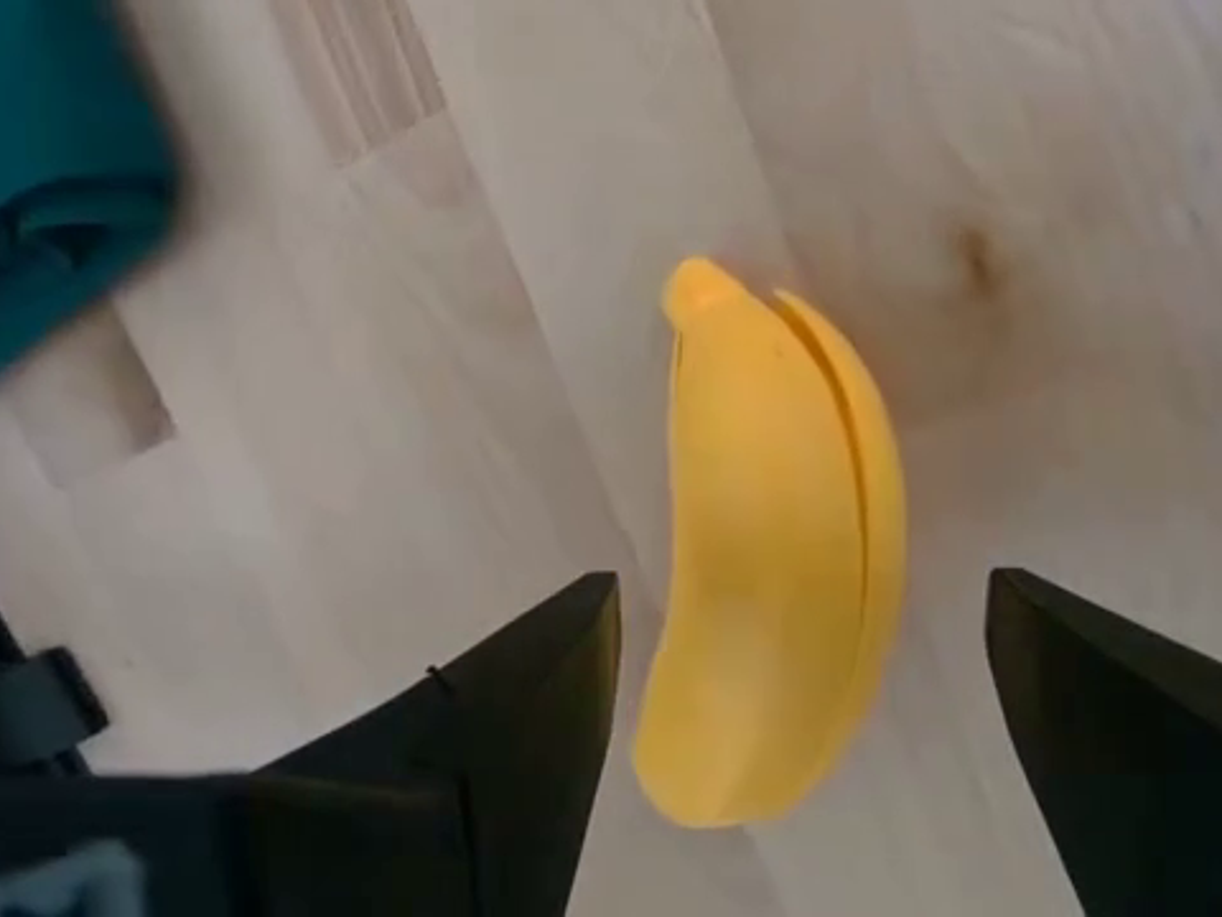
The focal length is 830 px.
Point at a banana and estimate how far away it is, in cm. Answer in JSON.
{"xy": [765, 574], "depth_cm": 12.3}
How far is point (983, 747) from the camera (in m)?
0.147
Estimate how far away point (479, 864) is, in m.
0.061
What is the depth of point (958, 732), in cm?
14.8
